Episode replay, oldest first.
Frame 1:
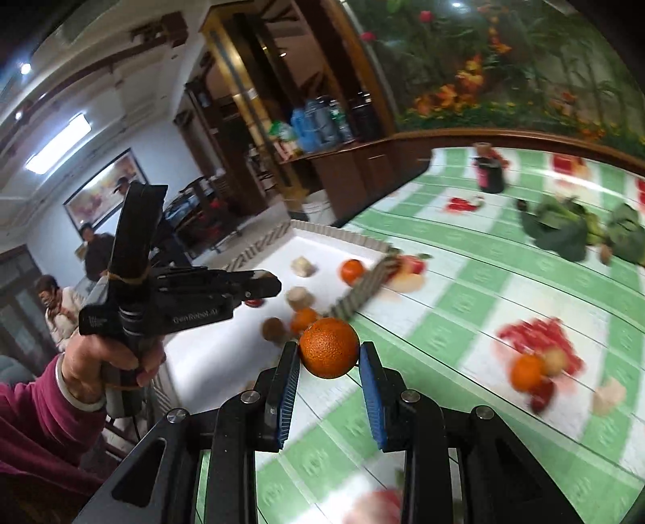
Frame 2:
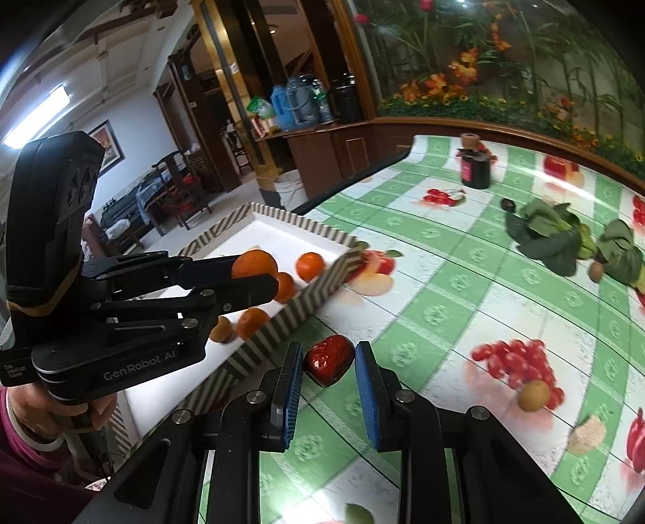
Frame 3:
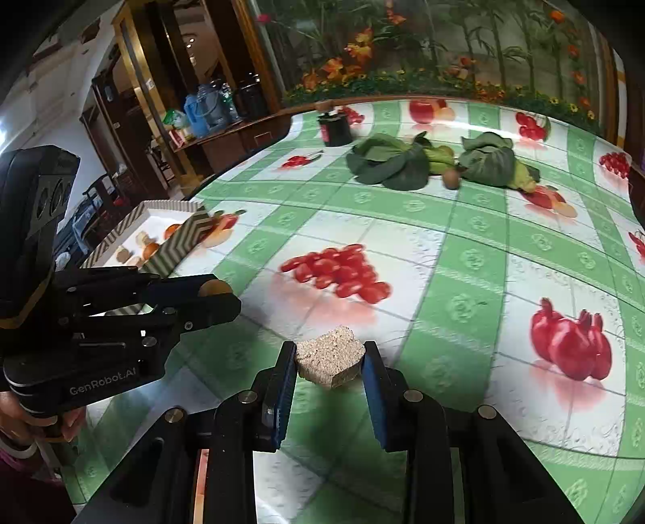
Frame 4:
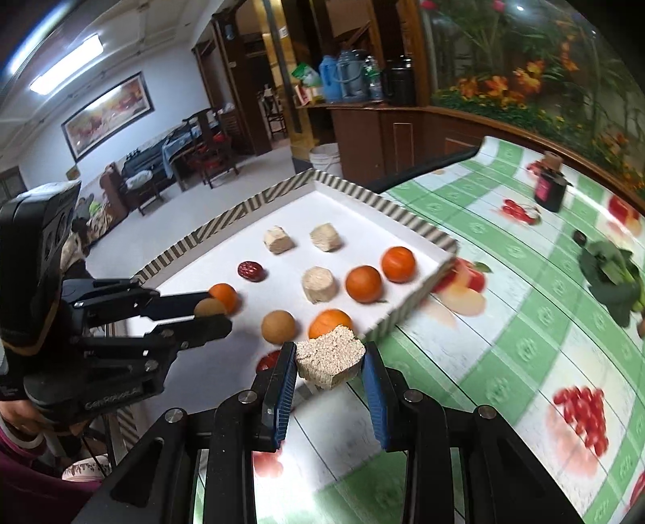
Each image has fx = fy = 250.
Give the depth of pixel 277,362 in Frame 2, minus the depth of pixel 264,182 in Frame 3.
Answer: -0.147 m
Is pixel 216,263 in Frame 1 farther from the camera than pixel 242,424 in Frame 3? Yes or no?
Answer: yes
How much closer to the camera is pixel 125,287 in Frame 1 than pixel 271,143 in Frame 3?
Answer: 0.395 m
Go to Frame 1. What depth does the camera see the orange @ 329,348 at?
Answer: 0.112 m
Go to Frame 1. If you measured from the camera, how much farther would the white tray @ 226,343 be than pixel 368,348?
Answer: 0.194 m
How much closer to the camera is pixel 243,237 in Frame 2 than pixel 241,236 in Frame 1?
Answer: 2.725 m
